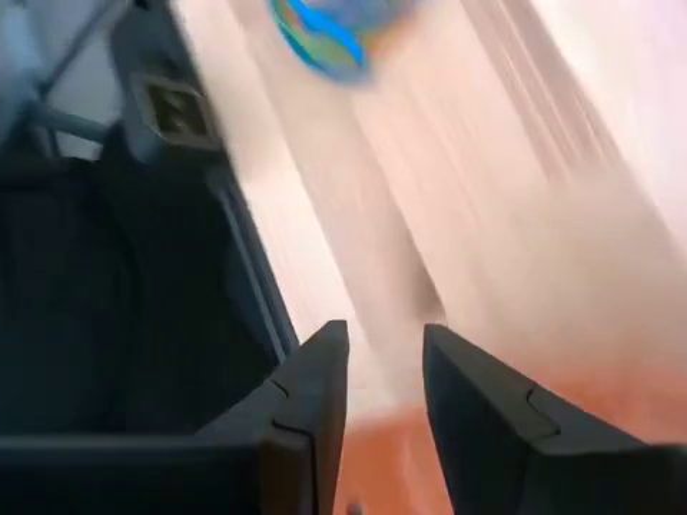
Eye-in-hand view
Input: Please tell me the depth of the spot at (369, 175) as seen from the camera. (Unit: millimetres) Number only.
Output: 241
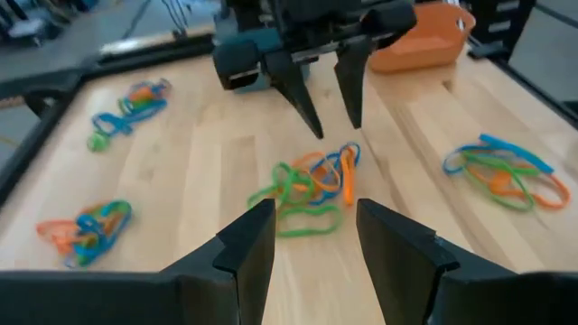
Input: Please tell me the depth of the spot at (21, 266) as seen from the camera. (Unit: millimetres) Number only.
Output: 318
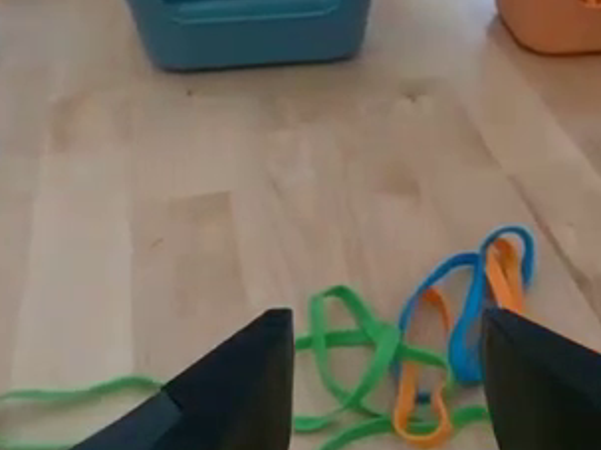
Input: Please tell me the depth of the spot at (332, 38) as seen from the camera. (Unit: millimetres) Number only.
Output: 390
